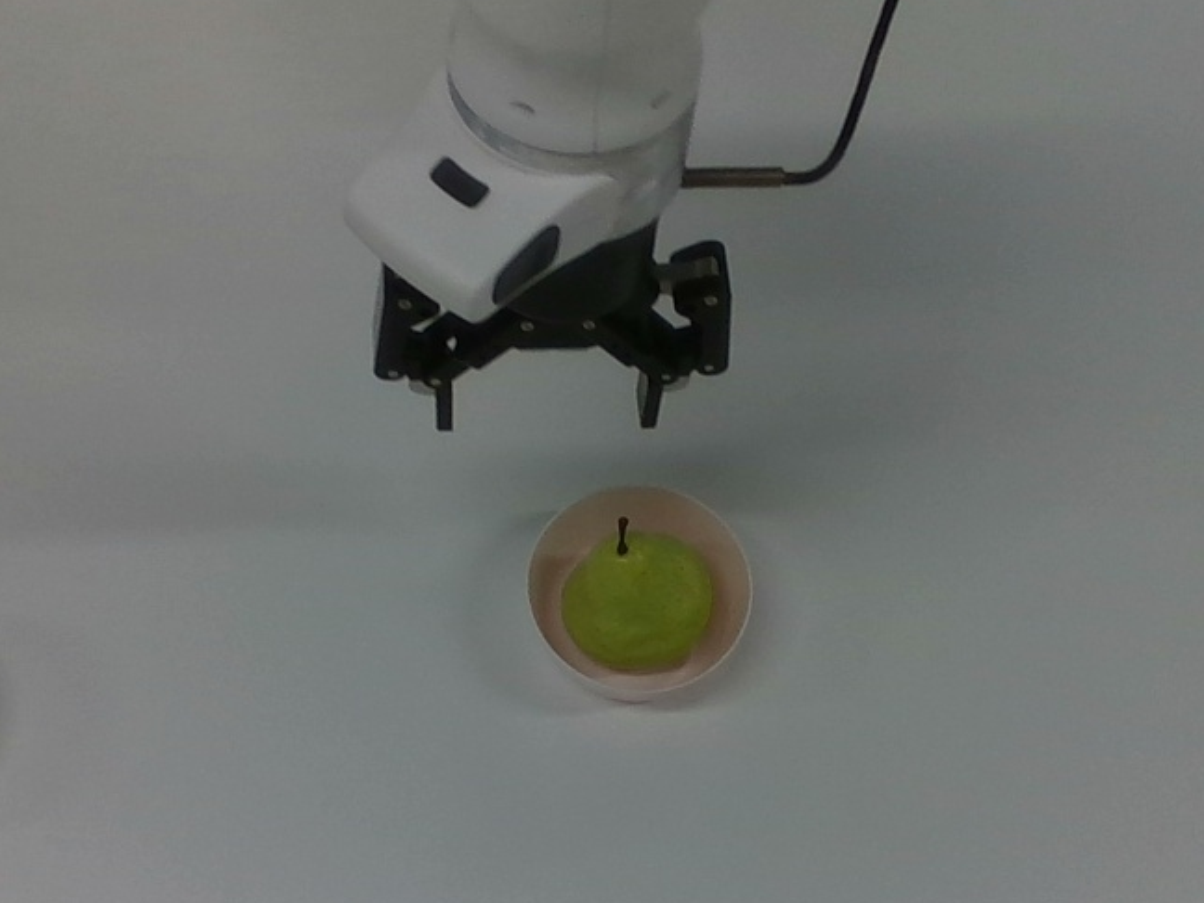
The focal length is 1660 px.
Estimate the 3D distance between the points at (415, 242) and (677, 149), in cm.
9.8
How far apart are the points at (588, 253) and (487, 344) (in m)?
0.091
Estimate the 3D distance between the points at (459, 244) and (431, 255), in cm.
1.0
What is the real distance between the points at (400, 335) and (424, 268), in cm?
12.6
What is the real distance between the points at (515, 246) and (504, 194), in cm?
1.9
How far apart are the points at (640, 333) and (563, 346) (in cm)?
3.4
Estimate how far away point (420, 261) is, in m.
0.554
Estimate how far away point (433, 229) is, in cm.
55.4
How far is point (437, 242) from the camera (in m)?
0.552
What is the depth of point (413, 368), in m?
0.709
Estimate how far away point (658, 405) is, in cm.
74.6
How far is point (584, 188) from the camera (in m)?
0.553
